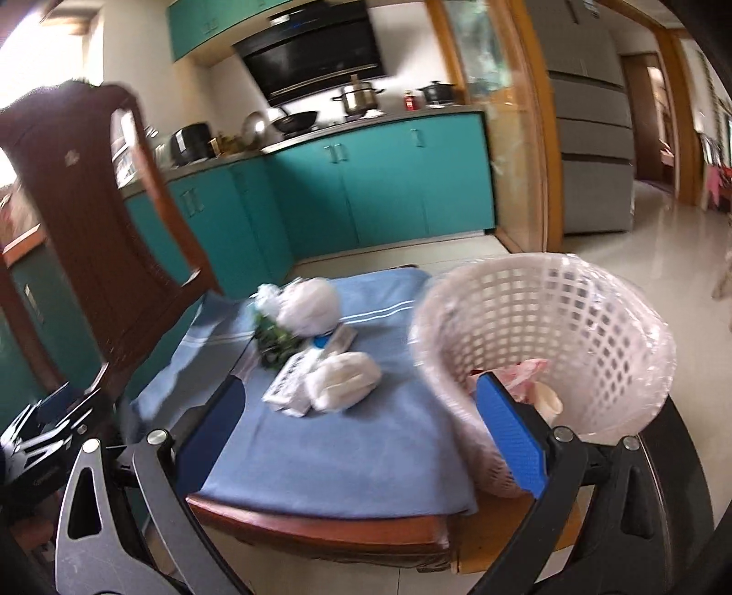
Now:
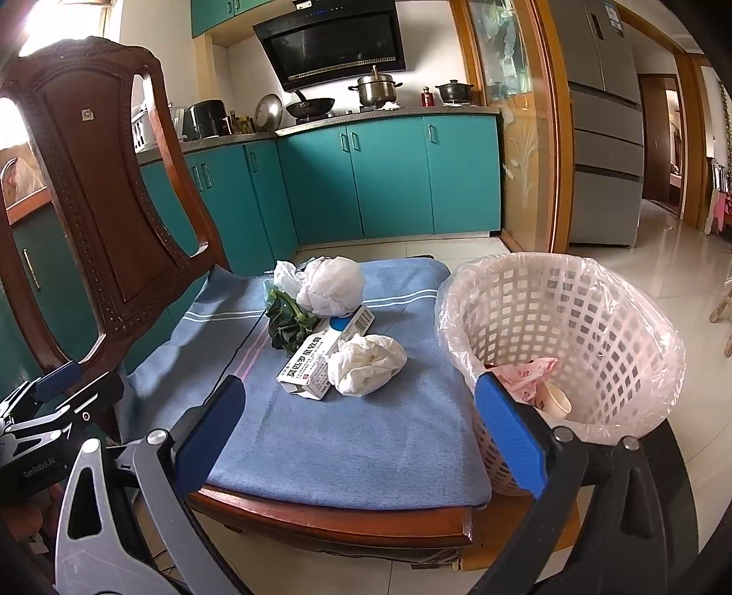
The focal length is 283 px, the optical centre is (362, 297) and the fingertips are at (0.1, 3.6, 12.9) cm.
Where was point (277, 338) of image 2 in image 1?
[264, 359]
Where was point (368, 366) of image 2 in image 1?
[343, 383]
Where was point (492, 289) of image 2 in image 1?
[472, 296]
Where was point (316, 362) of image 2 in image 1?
[298, 381]
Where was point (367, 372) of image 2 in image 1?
[343, 389]
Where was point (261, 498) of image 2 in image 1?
[249, 508]
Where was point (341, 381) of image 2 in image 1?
[318, 398]
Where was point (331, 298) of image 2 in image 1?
[310, 318]
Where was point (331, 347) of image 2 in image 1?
[311, 366]
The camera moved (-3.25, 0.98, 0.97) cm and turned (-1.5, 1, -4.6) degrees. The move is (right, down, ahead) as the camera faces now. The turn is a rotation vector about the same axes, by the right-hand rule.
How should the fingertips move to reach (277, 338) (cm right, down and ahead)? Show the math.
Match in image 1: (264, 359)
Lens distortion: too large to triangulate
Depth by eye ≈ 31.7 cm
Right of the camera ≈ -10.0 cm
Down from the camera ≈ 4.8 cm
From the fingertips = (right, down, depth) - fingertips = (-10.0, 4.8, 31.7) - (0.1, 3.6, 12.9) = (-10.1, 1.2, 18.8) cm
If I closed now, would that point be between the fingertips? no
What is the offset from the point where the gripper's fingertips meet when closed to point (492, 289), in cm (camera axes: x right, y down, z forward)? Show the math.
Match in image 1: (472, 296)
Lens distortion: too large to triangulate
Depth by eye ≈ 32.6 cm
Right of the camera ≈ 16.2 cm
Down from the camera ≈ -0.9 cm
From the fingertips = (right, down, depth) - fingertips = (16.2, -0.9, 32.6) - (0.1, 3.6, 12.9) = (16.1, -4.5, 19.7) cm
If I closed now, would that point be between the fingertips? no
